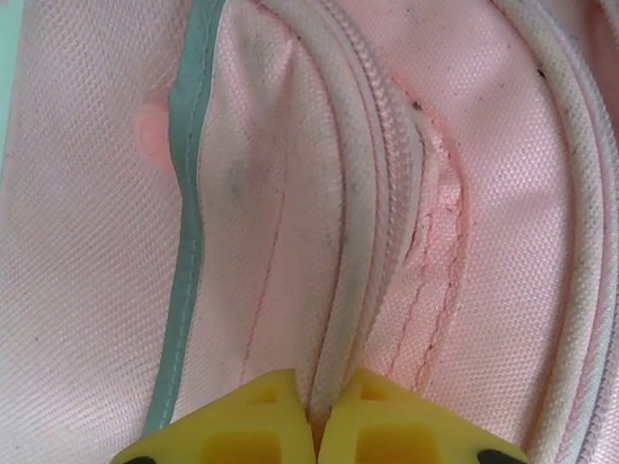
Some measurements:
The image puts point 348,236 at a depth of 0.077 meters.
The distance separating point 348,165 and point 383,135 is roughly 0.007 meters.
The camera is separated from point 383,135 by 0.077 meters.
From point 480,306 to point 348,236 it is 0.032 meters.
